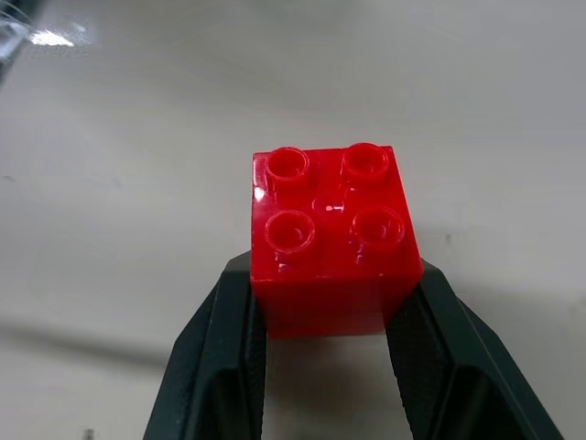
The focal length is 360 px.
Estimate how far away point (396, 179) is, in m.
0.077
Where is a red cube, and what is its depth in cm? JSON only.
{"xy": [336, 266], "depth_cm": 6.8}
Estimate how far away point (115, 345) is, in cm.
9.3
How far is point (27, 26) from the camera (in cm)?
15.4
